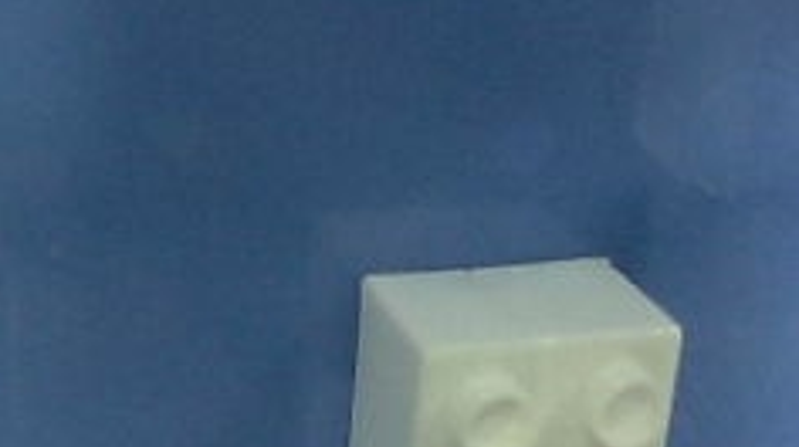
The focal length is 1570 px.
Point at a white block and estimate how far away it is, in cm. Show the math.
Location: (512, 408)
Endpoints: (352, 404), (666, 432)
Apparent size = √((666 - 352)² + (432 - 404)²) = 315 px
Actual size ≈ 3.6 cm
Depth = focal length · actual size / apparent size = 1570 · 3.6 / 315 = 17.9 cm
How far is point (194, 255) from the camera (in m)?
0.179
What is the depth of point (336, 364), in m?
0.189
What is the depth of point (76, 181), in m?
0.172
